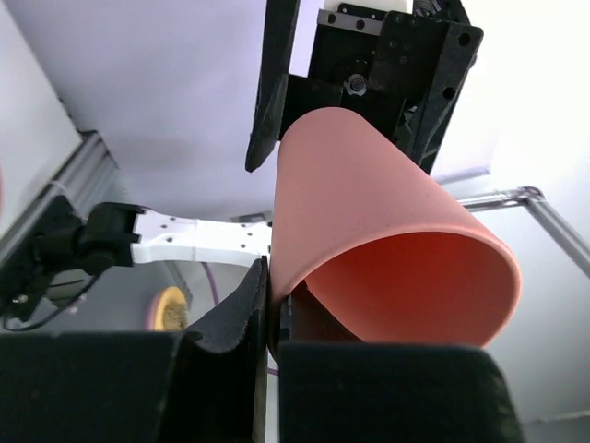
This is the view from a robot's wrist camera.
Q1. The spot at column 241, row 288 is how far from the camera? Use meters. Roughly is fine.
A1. ~0.11 m.

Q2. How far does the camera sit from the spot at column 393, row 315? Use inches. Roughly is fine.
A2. ~6 in.

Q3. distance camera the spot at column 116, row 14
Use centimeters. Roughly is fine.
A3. ~57 cm.

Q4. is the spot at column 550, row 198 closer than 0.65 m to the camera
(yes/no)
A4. No.

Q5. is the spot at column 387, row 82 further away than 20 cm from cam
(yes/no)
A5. Yes.

